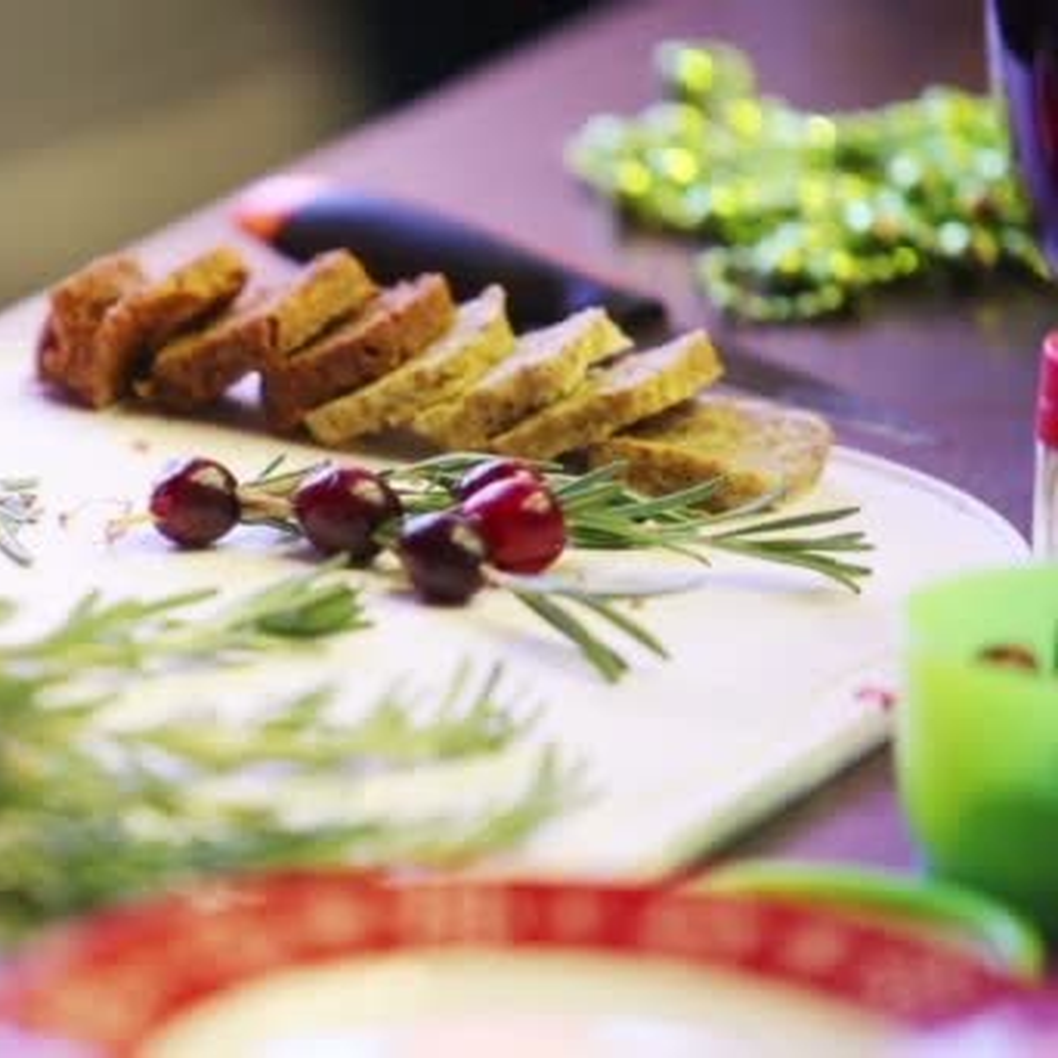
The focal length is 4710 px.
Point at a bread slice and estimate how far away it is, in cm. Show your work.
Position in the image: (722, 450)
Endpoints: (586, 453), (827, 447)
Size in the image = sqrt((827 - 586)^2 + (453 - 447)^2) = 241 px
True size: about 4.4 cm
Depth = focal length * true size / size in the image = 4710 * 4.4 / 241 = 86.0 cm
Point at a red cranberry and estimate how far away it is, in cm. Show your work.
Position in the image: (344, 508)
Endpoints: (295, 499), (394, 518)
Size in the image = sqrt((394 - 295)^2 + (518 - 499)^2) = 101 px
True size: about 1.7 cm
Depth = focal length * true size / size in the image = 4710 * 1.7 / 101 = 79.3 cm
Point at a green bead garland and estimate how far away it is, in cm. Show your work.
Position in the image: (812, 184)
Endpoints: (570, 146), (1028, 221)
Size in the image = sqrt((1028 - 570)^2 + (221 - 146)^2) = 464 px
True size: about 10.3 cm
Depth = focal length * true size / size in the image = 4710 * 10.3 / 464 = 104.6 cm
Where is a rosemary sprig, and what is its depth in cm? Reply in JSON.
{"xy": [20, 728], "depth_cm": 68.4}
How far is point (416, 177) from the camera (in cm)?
107.5
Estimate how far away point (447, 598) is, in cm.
78.3
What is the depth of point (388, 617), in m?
0.778
